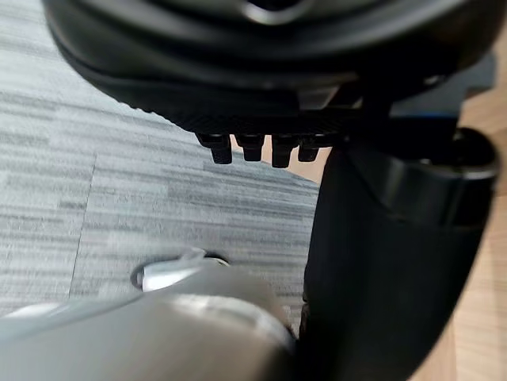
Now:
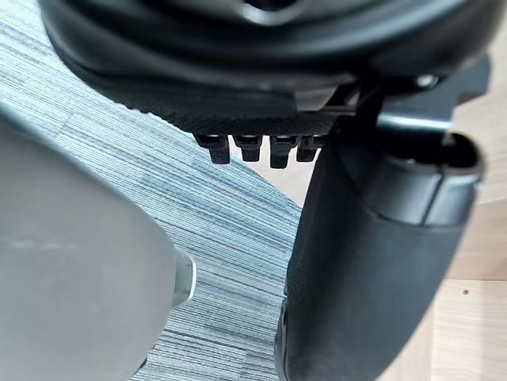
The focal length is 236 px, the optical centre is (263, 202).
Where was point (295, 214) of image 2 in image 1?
[304, 184]
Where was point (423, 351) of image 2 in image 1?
hidden
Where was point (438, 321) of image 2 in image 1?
hidden
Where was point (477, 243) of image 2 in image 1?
hidden
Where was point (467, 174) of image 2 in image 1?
on the gripper
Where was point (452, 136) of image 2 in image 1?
on the gripper
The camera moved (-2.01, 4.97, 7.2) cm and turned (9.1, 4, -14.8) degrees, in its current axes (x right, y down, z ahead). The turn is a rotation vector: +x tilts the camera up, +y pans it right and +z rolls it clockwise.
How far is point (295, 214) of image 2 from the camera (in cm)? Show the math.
Same point in image 1: (304, 184)
Lens distortion: small
Without the rotation = (304, 184) rotated by (-9.1, -4, 14.8) degrees = (286, 230)
Shift in y = 230 - 214 = 16 px
Pixels from centre = 230 - 202 = 28 px
Depth = (focal length * move down - pixels from centre * move ahead) / shift = (236 * 4.97 - 28 * 7.2) / 16 = (1172.92 - 201.6) / 16 = 971.32 / 16 = 60.7 cm
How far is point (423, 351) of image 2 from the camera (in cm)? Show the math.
Same point in image 1: hidden, so can't triangulate
Estimated depth ~ 54.4 cm
